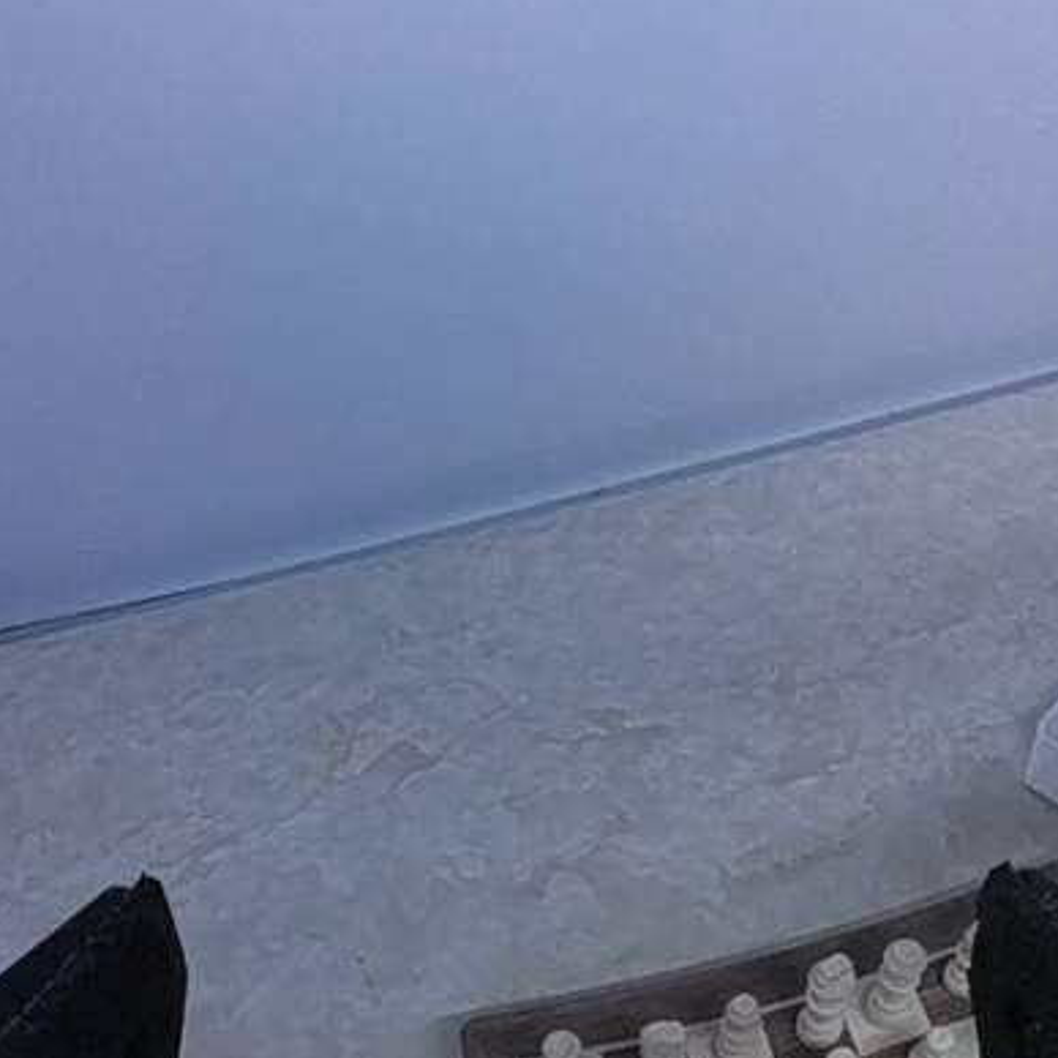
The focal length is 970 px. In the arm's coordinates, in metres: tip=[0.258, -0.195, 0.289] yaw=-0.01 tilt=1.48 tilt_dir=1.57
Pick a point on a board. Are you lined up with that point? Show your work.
Board: at (497, 1040)
Spot straight below the gripper: below the picture
Offset right in the picture ≈ -0.048 m
Offset up in the picture ≈ 0.111 m
Picture right, in the arm's axes = (cos(yaw), sin(yaw)) = (cos(-0.01), sin(-0.01)) = (1.000, -0.010)
Picture up, in the arm's axes = (-sin(yaw), cos(yaw)) = (0.010, 1.000)
Move = offset right * picture right + offset up * picture up = -0.048 * (1.000, -0.010) + 0.111 * (0.010, 1.000) = (-0.047, 0.111) m
New position = tip + move = (0.258, -0.195) + (-0.047, 0.111) = (0.211, -0.084) m
Distance to move = sqrt((-0.047)^2 + 0.111^2) = 0.121 m
Lined up (within 0.02 m)? 0.121 >= 0.02, so no
